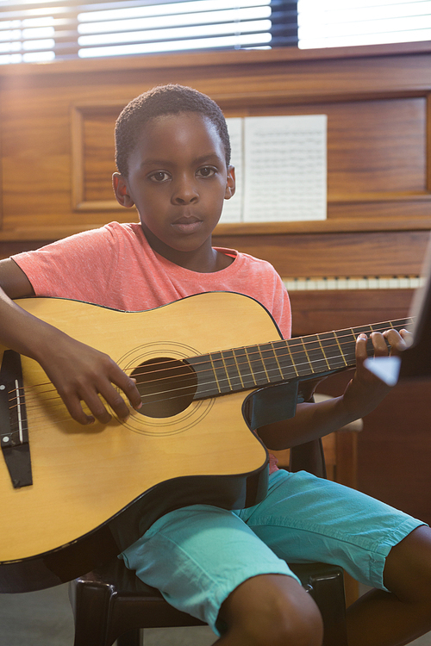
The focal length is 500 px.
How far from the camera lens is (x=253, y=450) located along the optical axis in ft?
2.55

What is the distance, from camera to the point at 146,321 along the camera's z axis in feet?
3.08

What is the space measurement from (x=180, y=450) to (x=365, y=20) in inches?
88.3

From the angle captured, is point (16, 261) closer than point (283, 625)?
No

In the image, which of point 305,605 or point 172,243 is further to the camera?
point 172,243

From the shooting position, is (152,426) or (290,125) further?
(290,125)

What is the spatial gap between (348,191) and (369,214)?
0.42ft

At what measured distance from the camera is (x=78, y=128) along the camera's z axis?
2.12 metres

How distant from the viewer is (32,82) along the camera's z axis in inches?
84.0

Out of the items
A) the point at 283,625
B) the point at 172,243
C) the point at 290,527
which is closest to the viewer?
the point at 283,625

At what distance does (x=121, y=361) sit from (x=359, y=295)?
121cm

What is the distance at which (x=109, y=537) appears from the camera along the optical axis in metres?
0.73

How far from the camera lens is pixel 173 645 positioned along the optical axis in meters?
1.42

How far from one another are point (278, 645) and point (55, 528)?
0.33 meters

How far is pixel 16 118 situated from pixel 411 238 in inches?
68.0

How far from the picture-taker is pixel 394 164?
78.4 inches

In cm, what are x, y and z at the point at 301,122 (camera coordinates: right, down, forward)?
(35, -82, 204)

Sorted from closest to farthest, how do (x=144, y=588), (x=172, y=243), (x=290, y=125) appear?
(x=144, y=588)
(x=172, y=243)
(x=290, y=125)

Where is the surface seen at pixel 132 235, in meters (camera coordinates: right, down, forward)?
(-0.19, -0.20, 1.15)

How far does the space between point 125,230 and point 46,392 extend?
0.45 meters

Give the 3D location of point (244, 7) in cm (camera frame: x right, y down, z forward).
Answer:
(14, -149, 235)

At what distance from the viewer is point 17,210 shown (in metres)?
2.16

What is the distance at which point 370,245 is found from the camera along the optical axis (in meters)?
1.92
